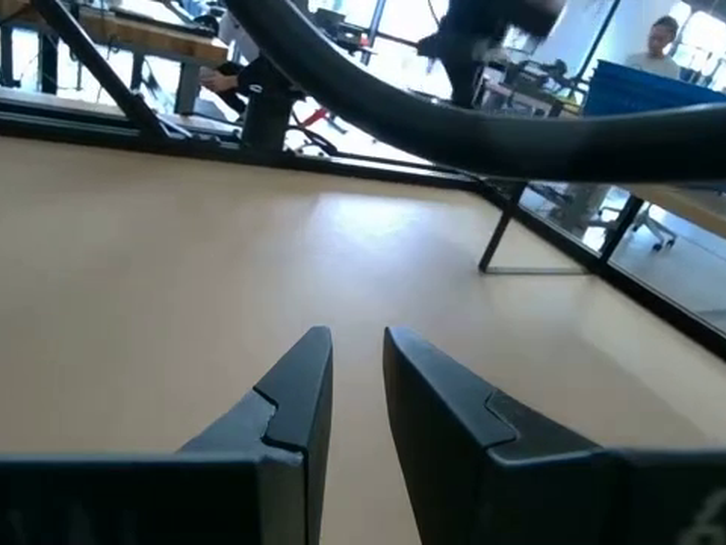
**What distance is pixel [217, 315] from the camera at? Use a full sentence.**
The camera sees pixel [217, 315] at a depth of 12.8 inches.

**Which one is closer up, pixel [315, 173] or pixel [681, 361]? Use a full sentence.**
When pixel [315, 173] and pixel [681, 361] are compared by distance to the camera, the closer is pixel [681, 361].

**Give me the depth of pixel [126, 252]. Use a full sentence.**
The range from the camera to pixel [126, 252] is 13.9 inches.

**Which is the far one, pixel [277, 93] or pixel [21, 332]? Use a full sentence.**
For pixel [277, 93] versus pixel [21, 332], the deeper object is pixel [277, 93].

